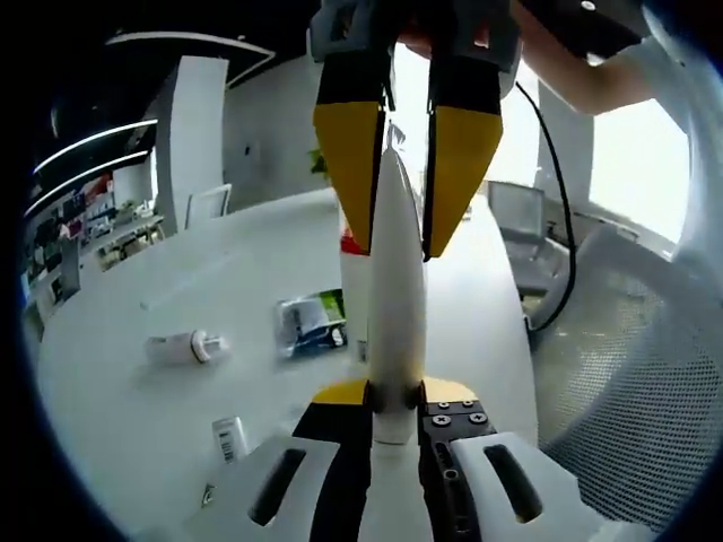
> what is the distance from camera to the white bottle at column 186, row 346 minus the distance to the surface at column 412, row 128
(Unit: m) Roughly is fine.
-1.8 meters.
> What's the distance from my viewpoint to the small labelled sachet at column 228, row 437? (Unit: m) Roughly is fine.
0.1 meters.
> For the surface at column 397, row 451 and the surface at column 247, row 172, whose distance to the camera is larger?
The surface at column 247, row 172.
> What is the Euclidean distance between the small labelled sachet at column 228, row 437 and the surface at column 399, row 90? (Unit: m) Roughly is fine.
2.6 meters.
